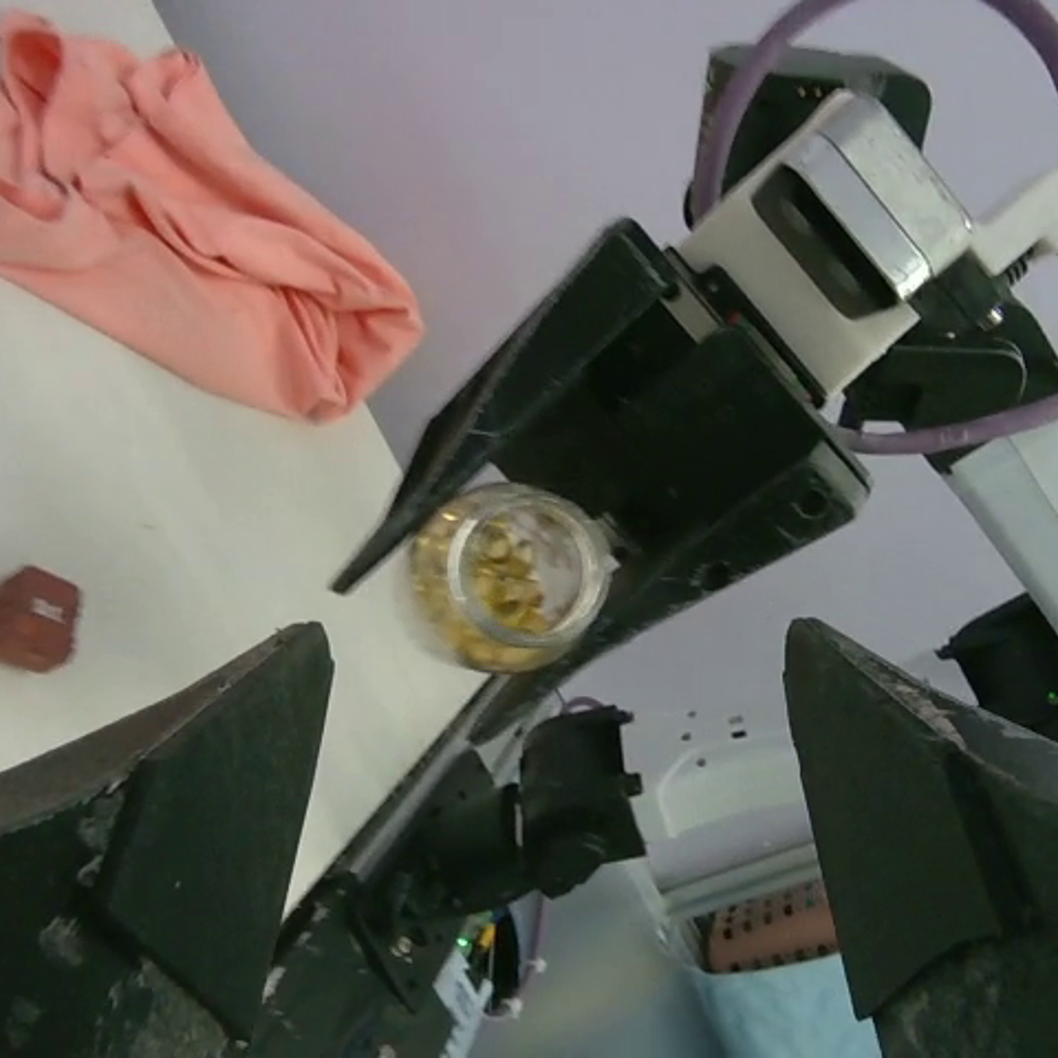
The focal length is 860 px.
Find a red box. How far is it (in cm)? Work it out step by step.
Position in the image: (31, 618)
Edge pixels: (21, 666), (45, 572)
Span in the image = √((45 - 21)² + (666 - 572)²) = 97 px
Physical span ≈ 3.9 cm
Depth = focal length · physical span / span in the image = 860 · 3.9 / 97 = 34.6 cm
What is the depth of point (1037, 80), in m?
0.626
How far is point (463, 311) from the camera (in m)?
0.777
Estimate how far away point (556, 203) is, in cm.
74.0
